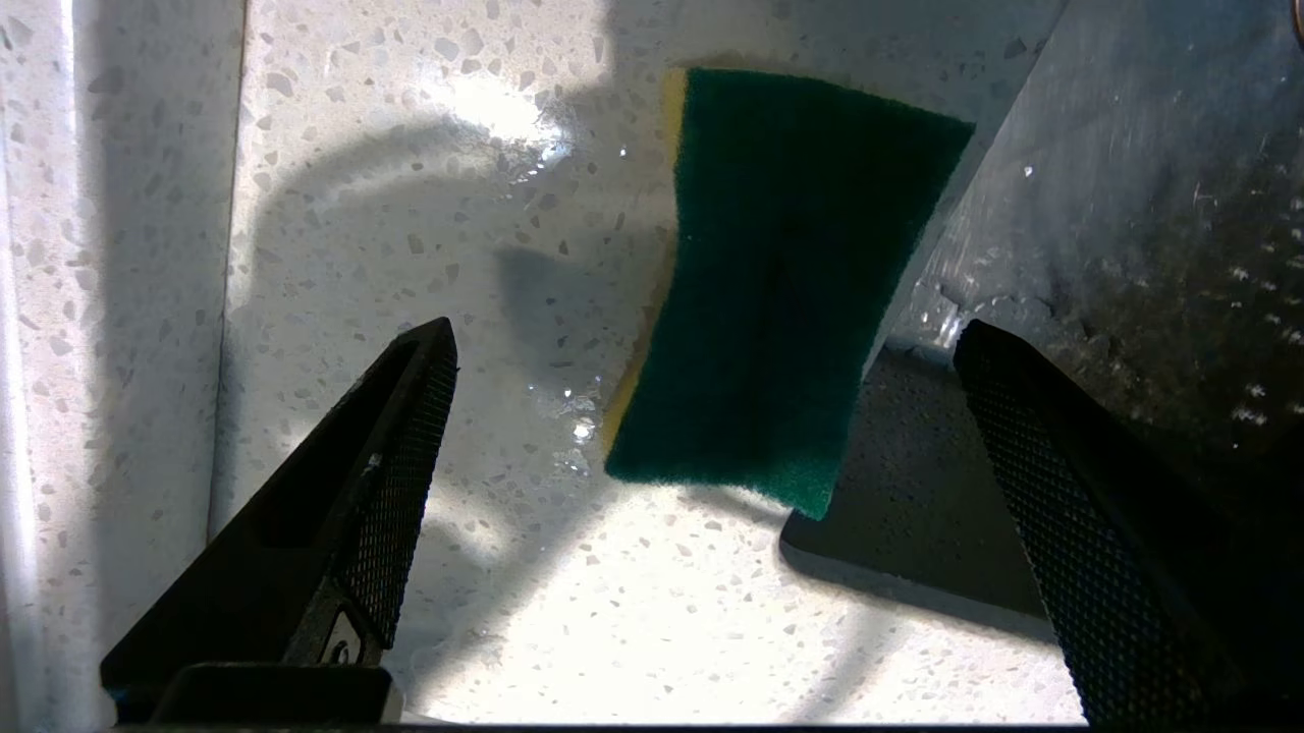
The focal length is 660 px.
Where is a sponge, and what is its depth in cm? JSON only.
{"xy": [812, 161], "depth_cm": 13.3}
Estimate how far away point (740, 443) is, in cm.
16.2
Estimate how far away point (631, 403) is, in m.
0.164
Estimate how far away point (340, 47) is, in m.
0.137
